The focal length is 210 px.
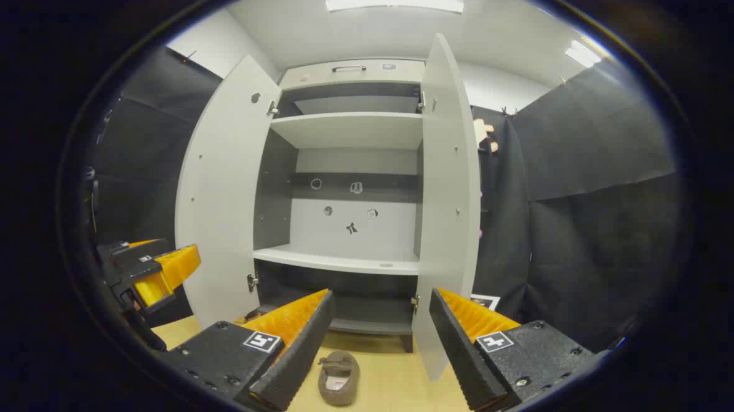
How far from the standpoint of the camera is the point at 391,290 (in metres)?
0.667

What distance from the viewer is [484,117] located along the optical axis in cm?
95.4

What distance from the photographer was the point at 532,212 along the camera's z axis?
81.8cm

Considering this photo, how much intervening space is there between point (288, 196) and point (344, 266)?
44.1cm

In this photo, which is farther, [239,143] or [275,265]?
[275,265]

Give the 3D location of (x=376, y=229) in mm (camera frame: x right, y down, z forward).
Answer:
(35, 97, 730)

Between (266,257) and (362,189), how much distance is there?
0.438 m

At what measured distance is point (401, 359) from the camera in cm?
38.8

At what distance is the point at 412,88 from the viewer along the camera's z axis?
1.787 ft

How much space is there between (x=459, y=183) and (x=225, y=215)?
48.0 centimetres

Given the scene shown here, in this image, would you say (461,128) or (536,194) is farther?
(536,194)

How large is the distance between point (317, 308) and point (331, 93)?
72.7 centimetres

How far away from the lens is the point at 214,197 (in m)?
0.346

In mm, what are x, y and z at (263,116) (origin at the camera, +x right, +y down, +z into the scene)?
(-318, -309, 487)

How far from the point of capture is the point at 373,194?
29.24 inches

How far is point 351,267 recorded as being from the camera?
43.8cm

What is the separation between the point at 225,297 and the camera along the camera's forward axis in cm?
34.0

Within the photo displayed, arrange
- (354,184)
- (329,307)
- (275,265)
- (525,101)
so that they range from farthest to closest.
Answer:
(525,101) → (354,184) → (275,265) → (329,307)

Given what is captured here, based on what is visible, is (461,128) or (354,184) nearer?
(461,128)

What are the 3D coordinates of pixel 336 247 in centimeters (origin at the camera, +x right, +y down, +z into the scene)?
(-11.9, 17.8, 74.2)

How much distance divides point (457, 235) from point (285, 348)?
0.706ft

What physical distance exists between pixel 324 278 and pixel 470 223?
2.151 feet

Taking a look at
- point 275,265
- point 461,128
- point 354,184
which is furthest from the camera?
point 354,184
